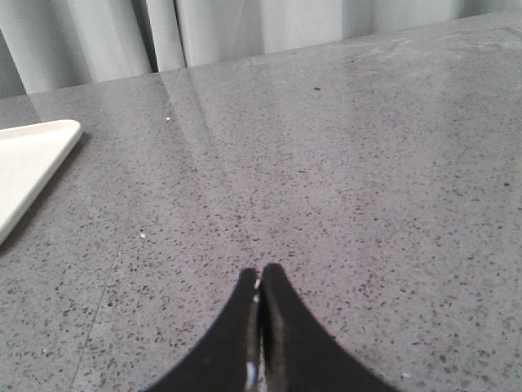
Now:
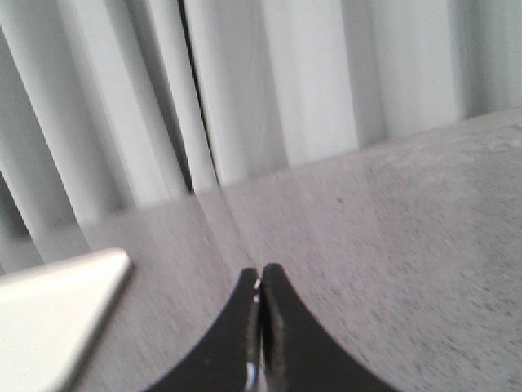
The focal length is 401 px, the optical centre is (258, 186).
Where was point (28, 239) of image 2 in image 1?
out of view
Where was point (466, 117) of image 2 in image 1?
[459, 16]
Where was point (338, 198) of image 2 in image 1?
[315, 87]
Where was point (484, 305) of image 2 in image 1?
[454, 190]
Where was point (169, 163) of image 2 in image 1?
[131, 33]
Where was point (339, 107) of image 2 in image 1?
out of view
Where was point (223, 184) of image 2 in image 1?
[190, 66]
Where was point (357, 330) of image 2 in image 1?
[321, 207]
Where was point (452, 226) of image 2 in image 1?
[430, 118]
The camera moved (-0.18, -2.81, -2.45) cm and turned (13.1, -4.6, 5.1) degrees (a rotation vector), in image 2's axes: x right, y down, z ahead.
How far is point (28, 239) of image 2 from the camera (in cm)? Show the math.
Match in image 1: out of view, so can't triangulate
Depth by eye ~ 66.6 cm
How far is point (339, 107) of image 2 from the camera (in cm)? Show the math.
Match in image 1: out of view, so can't triangulate
Depth by eye ~ 62.9 cm
